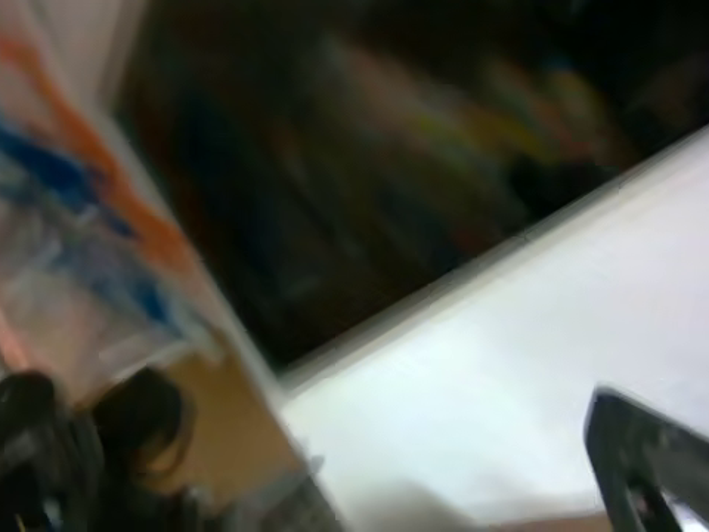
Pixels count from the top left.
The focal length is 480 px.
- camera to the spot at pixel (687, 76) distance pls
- It's roughly 22.0 in from the lens.
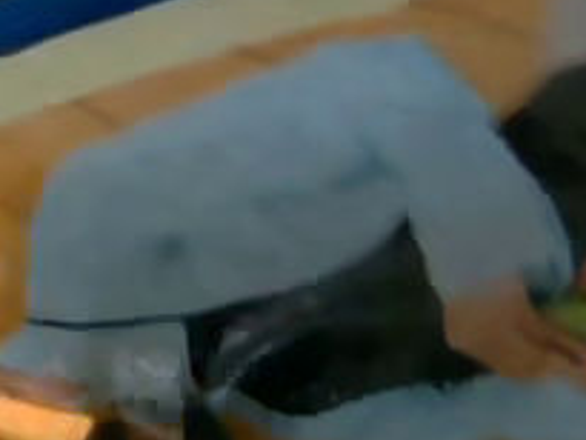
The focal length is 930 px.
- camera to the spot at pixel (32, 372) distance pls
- It's roughly 3.3 in from the lens.
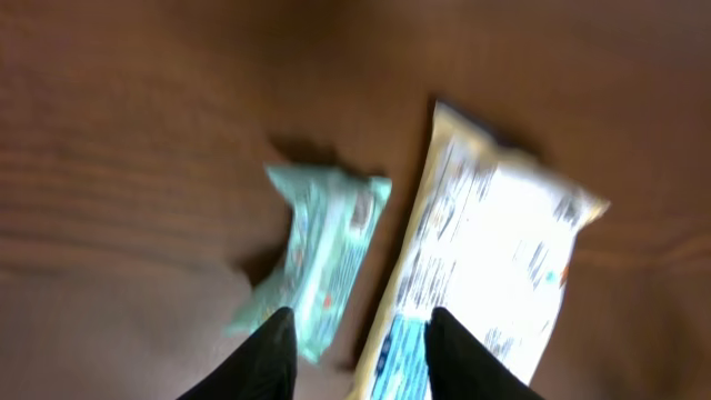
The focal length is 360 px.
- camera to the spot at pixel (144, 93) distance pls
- It's roughly 8.2 in from the lens.
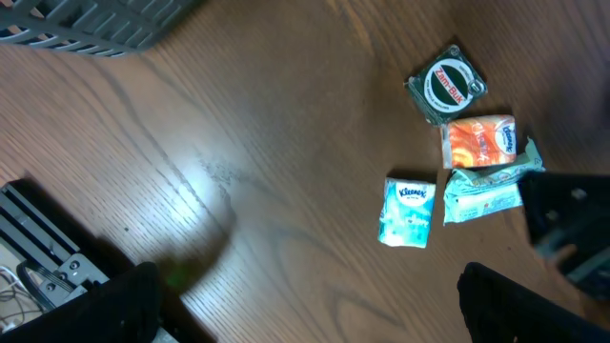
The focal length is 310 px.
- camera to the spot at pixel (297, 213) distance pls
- It's roughly 14.5 in from the lens.
